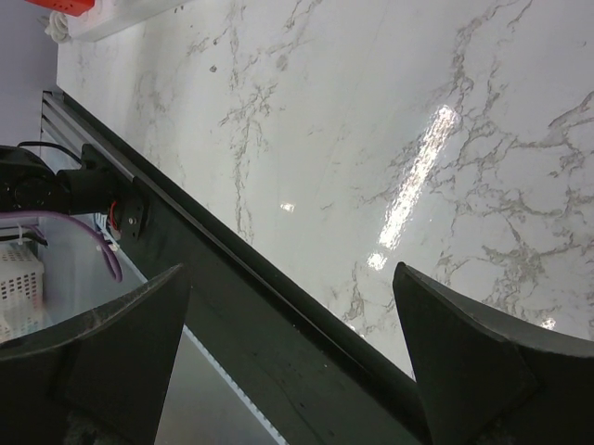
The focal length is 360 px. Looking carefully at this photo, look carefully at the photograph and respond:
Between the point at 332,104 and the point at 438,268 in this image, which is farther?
the point at 332,104

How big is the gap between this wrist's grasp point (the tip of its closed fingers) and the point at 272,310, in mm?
210

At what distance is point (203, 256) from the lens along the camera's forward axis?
40.7 centimetres

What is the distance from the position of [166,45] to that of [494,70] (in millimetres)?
349

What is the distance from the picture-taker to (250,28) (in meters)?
0.33

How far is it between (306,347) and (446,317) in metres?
0.24

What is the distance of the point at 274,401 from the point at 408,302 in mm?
276

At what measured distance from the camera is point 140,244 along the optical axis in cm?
49.3

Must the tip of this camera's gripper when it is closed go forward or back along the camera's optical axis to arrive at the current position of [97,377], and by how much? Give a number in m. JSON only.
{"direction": "back", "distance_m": 0.069}

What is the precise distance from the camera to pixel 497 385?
7.5 cm

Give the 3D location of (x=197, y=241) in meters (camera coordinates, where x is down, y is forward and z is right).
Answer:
(0.021, 0.413, -0.112)

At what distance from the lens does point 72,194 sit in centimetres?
46.0

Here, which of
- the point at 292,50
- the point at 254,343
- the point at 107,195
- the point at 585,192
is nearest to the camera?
the point at 585,192

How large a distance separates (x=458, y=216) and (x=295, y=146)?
0.14 metres

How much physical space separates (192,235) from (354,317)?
217 millimetres

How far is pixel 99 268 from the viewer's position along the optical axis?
23.47 inches

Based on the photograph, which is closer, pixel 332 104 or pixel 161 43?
pixel 332 104

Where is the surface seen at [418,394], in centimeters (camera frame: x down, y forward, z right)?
(12.7, 26.7, 9.1)

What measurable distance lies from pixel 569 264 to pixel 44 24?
817 mm

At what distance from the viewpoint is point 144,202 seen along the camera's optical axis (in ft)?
1.53

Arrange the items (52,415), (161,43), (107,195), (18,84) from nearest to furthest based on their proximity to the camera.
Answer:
(52,415) → (161,43) → (107,195) → (18,84)

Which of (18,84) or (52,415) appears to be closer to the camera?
(52,415)

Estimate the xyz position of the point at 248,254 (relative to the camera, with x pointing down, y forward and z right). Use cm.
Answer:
(3.1, 36.8, -4.8)

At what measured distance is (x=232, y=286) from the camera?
38.1cm

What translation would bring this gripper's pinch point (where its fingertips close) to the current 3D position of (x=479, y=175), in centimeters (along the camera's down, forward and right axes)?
(-5.0, 7.1, 11.4)

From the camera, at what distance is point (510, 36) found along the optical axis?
0.20m

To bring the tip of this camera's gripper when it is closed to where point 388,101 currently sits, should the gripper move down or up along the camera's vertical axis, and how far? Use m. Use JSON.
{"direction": "up", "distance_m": 0.105}
